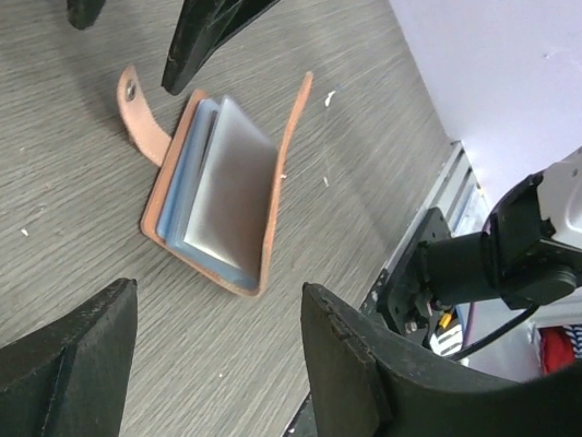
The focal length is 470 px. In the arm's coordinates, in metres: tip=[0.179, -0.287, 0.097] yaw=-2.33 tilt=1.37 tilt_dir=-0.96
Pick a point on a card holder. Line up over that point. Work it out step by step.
Card holder: at (159, 145)
Going straight down, the gripper lands at: (86, 333)
Error right in the picture: about 0.027 m
Error up in the picture: about 0.105 m
Picture right, in the arm's axes = (cos(yaw), sin(yaw)) = (cos(-2.33), sin(-2.33)) = (-0.688, -0.725)
Picture up, in the arm's axes = (-sin(yaw), cos(yaw)) = (0.725, -0.688)
Move = error right * picture right + error up * picture up = 0.027 * (-0.688, -0.725) + 0.105 * (0.725, -0.688) = (0.058, -0.092) m
Goal = tip + move = (0.179, -0.287) + (0.058, -0.092) = (0.237, -0.379) m
Length of the move = sqrt(0.058^2 + (-0.092)^2) = 0.109 m
Lined up before the move (within 0.02 m)? 0.109 >= 0.02, so no
